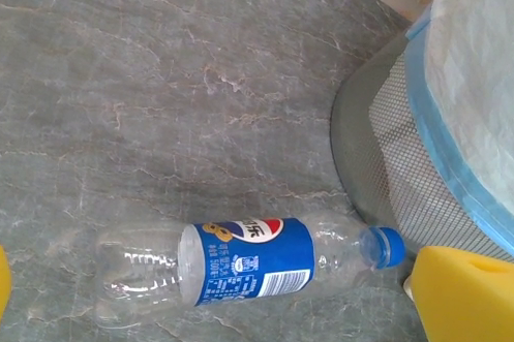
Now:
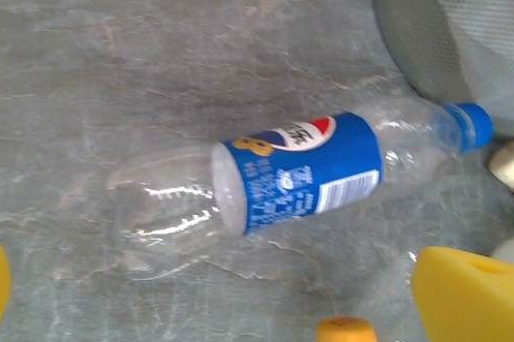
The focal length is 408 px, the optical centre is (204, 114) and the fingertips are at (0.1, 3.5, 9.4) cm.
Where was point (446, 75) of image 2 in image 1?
[378, 198]
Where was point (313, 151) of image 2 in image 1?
[263, 244]
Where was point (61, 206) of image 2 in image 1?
[47, 253]
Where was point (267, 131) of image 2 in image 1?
[230, 222]
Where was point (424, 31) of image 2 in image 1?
[364, 161]
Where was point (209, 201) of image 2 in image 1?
[170, 271]
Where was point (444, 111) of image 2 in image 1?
[369, 231]
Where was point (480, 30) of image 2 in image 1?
[402, 167]
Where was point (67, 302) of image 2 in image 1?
[33, 340]
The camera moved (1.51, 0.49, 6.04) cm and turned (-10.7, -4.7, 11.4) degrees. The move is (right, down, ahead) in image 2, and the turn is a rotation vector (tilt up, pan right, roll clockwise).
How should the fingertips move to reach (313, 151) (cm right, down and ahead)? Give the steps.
In image 1: (263, 244)
Lens distortion: small
Corrected for the turn = (263, 244) rotated by (10.7, 4.7, -11.4) degrees = (311, 149)
Shift in x = 311 - 313 = -2 px, too small to triangulate
Depth: about 20.1 cm
Right of the camera = (x - centre x) * depth / focal length = (313 - 204) * 20.1 / 408 = 5.4 cm
Down from the camera = (y - centre y) * depth / focal length = (151 - 114) * 20.1 / 408 = 1.8 cm
From the fingertips = (right, down, depth) - fingertips = (5.4, 1.8, 20.1) - (0.1, 3.5, 9.4) = (5.3, -1.7, 10.7) cm
Between the fingers? no
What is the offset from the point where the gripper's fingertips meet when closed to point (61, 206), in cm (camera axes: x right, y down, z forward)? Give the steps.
In image 1: (47, 253)
Lens distortion: small
Corrected for the turn = (47, 253) rotated by (10.7, 4.7, -11.4) degrees = (112, 193)
Shift in x = 112 - 61 = 51 px
Pixels from centre = 112 - 204 = -92 px
Depth = (focal length * move right - pixels from centre * move ahead) / shift = (408 * 1.51 - (-92) * 6.04) / 51 = (616.08 - (-555.68)) / 51 = 1171.76 / 51 = 23.0 cm
Right of the camera = (x - centre x) * depth / focal length = (61 - 204) * 23.0 / 408 = -8.1 cm
Down from the camera = (y - centre y) * depth / focal length = (206 - 114) * 23.0 / 408 = 5.2 cm
From the fingertips = (right, down, depth) - fingertips = (-8.1, 5.2, 23.0) - (0.1, 3.5, 9.4) = (-8.2, 1.7, 13.6) cm
Between the fingers? no
